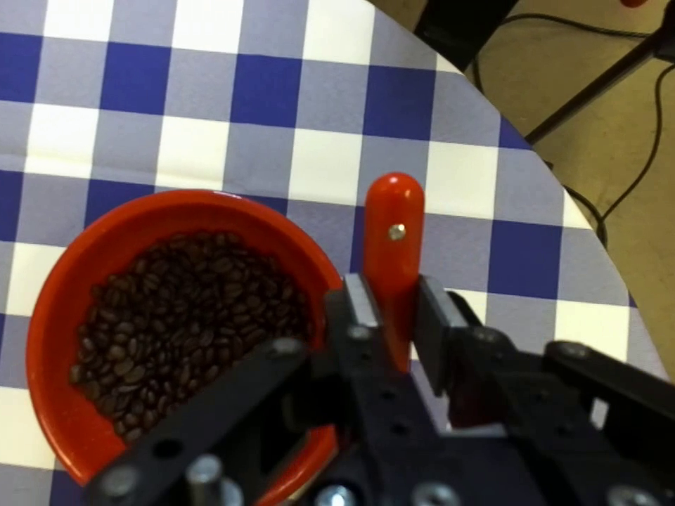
Q: Need depth of the beans at (189, 324) from the camera.
A: Approximately 29.2 centimeters
Q: Report the depth value at the spot at pixel (41, 171).
A: Approximately 30.3 centimeters
Q: The beans at (189, 324) and the spot at pixel (182, 172): distance?
A: Approximately 9.2 centimeters
Q: The spot at pixel (182, 172): more than 60 centimeters from the lens or not?
A: No
Q: Which one is more distant from the lens: the spot at pixel (308, 196) or the spot at pixel (75, 360)?
A: The spot at pixel (308, 196)
Q: What's the camera's distance to the spot at pixel (643, 21)?
A: Approximately 113.5 centimeters
